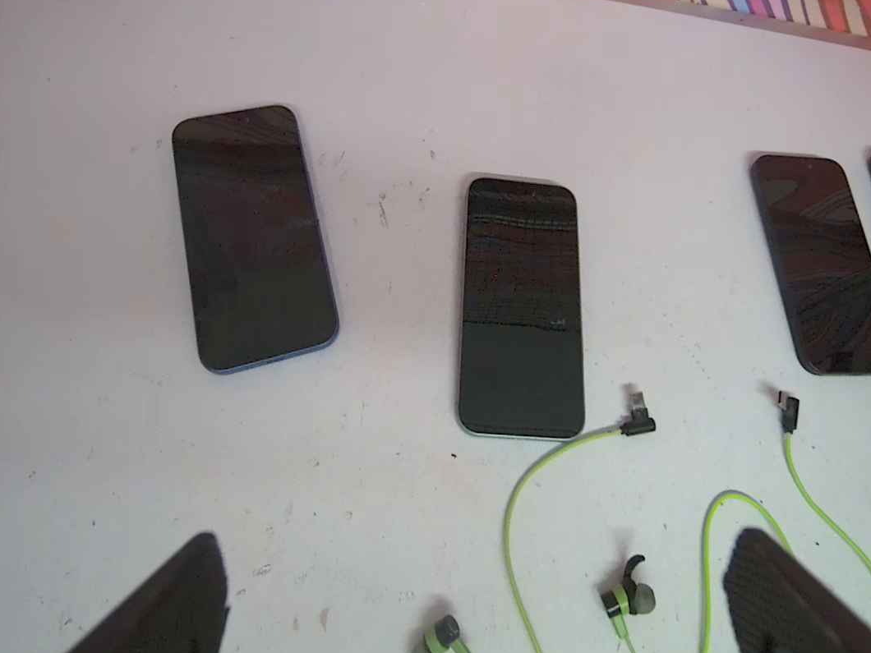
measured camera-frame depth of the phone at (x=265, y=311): 29.5 centimetres.
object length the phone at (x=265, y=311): 14.7 centimetres.
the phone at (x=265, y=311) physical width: 7.2 centimetres.
